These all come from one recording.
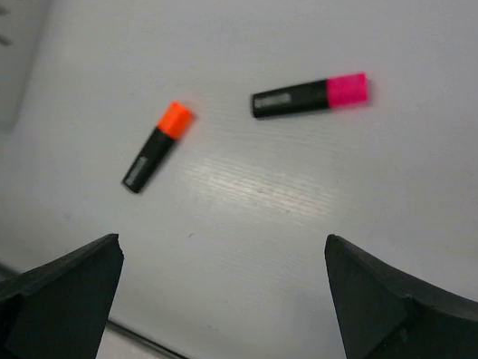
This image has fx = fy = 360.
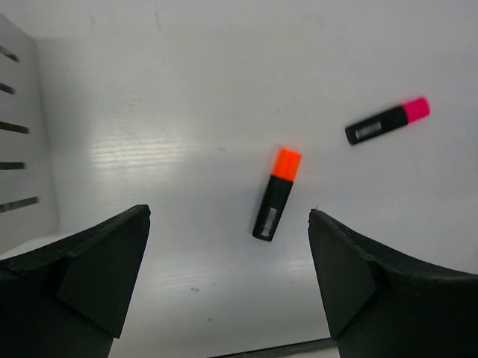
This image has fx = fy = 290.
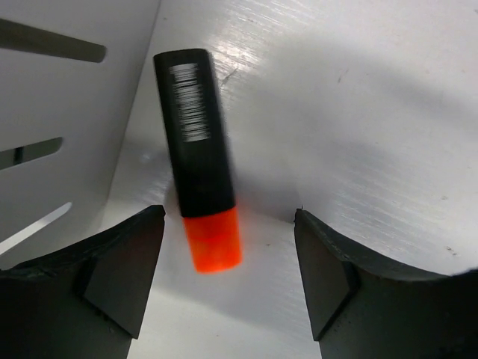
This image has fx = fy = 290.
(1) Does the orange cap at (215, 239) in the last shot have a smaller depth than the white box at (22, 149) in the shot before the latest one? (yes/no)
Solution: Yes.
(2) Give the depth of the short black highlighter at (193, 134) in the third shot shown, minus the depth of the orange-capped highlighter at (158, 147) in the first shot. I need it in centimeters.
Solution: -23.4
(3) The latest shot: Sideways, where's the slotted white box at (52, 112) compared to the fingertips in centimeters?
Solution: left by 5.0
